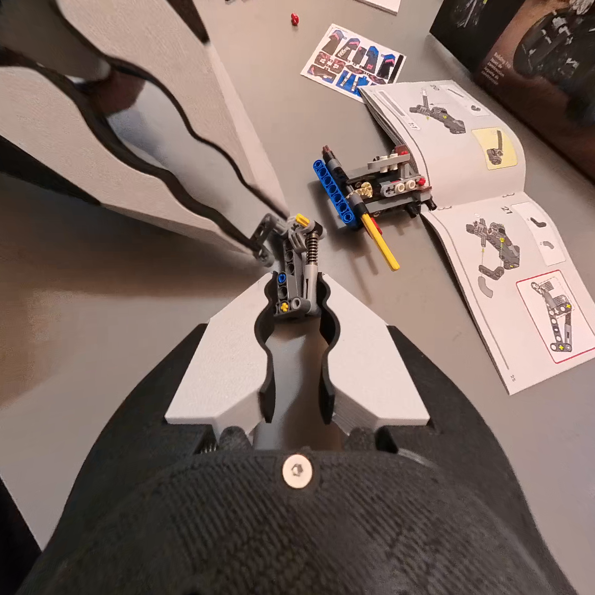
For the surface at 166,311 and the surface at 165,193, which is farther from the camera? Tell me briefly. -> The surface at 166,311 is more distant.
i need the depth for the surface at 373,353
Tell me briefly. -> It's 3.2 inches away.
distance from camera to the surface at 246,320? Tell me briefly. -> The surface at 246,320 sits about 3.7 inches away.
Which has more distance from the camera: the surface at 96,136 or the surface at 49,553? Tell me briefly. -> It would be the surface at 96,136.
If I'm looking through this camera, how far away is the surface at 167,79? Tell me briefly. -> I'd say 3.2 inches.
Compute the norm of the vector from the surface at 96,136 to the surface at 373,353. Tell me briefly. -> They're about 4.7 inches apart.
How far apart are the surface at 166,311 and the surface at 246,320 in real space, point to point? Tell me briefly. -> Estimated: 2.9 inches.
